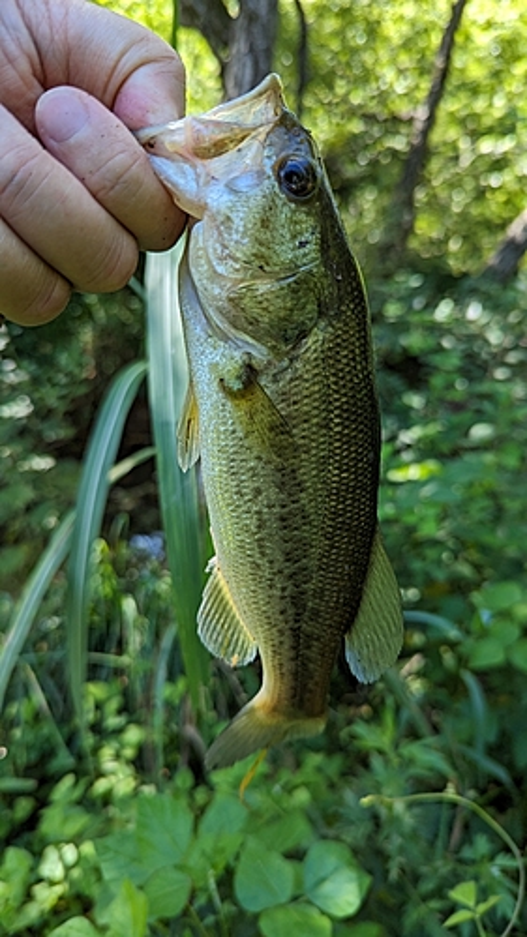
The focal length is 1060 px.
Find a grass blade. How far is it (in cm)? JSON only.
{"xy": [165, 450], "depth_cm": 35.2}
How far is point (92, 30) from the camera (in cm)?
24.6
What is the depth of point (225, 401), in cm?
25.1
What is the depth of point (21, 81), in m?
0.243
